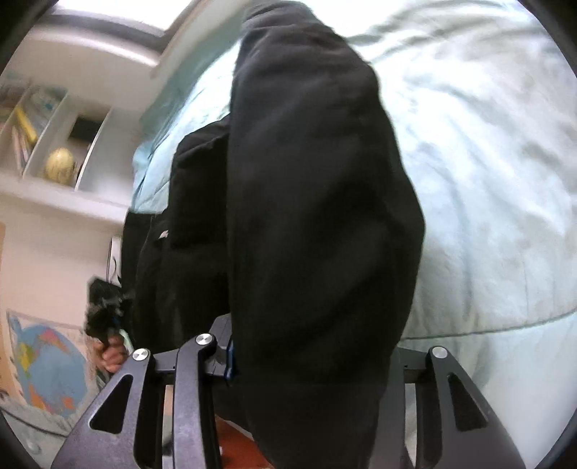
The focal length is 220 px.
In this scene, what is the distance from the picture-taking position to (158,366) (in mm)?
67

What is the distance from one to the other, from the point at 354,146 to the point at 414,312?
0.499 ft

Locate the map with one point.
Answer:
[47,364]

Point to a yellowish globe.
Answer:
(60, 164)

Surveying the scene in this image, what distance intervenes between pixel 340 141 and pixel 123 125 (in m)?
1.51

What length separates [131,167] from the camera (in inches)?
40.91

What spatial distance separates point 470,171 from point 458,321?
0.12 meters

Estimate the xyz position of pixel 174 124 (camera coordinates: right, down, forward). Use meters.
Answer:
(-0.470, -0.495, 0.758)

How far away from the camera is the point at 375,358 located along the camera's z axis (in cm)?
6.3

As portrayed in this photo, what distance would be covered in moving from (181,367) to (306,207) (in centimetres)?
6.8

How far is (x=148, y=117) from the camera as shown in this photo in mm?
907

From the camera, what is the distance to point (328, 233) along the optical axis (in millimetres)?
65

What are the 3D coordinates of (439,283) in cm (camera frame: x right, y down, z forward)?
(12.3, 3.3, 14.5)

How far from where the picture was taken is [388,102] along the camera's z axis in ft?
0.64

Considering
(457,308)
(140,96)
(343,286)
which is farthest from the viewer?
(140,96)

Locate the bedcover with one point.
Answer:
[487, 162]

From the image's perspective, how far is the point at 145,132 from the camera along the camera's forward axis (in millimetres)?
956

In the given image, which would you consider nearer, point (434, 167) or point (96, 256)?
point (434, 167)

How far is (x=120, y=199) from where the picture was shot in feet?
2.83
